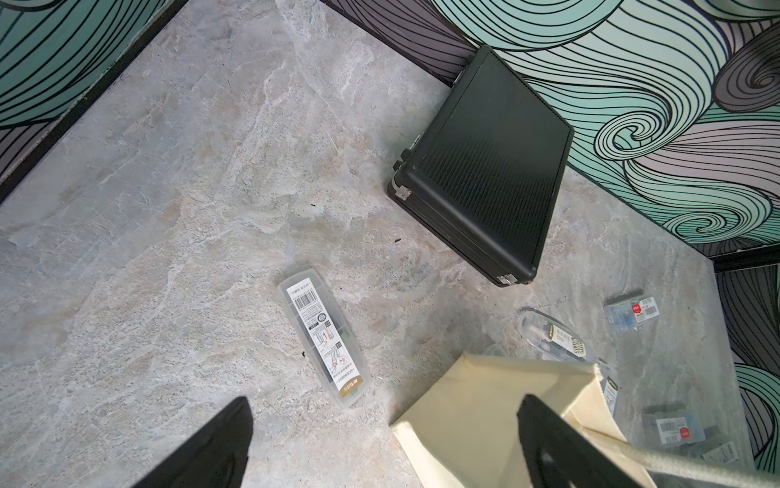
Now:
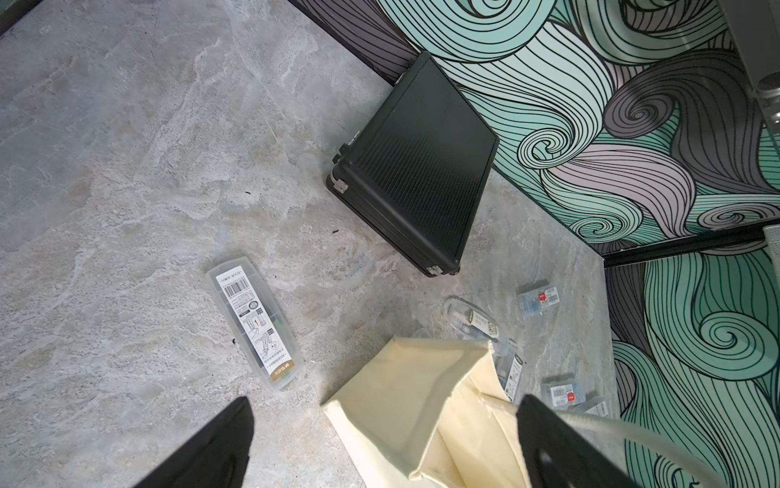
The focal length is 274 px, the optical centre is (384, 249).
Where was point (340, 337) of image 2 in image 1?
[406, 352]
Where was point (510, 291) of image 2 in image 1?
[594, 302]
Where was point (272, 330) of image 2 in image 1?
[340, 343]
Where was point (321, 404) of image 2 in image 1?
[389, 424]
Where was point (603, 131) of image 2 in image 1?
[713, 106]
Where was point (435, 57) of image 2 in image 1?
[496, 50]
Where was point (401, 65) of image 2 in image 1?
[458, 64]
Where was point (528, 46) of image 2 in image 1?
[609, 20]
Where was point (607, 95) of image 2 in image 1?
[719, 62]
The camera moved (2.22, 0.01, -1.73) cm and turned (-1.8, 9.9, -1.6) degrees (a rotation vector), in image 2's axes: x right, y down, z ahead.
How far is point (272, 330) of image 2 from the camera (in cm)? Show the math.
In image 1: (340, 343)
Lens distortion: small
With the camera's turn undone = (340, 343) rotated by (1.8, -9.9, 1.6) degrees = (288, 335)
Disparity in x = 288 - 272 = 16 px
Pixels from centre = 288 - 384 = -96 px
Depth = (focal length · move right - pixels from centre · move ahead) / disparity = (274 · 2.22 - (-96) · (-1.73)) / 16 = (608.28 - 166.08) / 16 = 442.2 / 16 = 27.6 cm
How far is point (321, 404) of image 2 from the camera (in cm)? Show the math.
In image 1: (389, 424)
Lens distortion: small, but non-square pixels can throw off triangulation
Estimated depth ≈ 30.7 cm
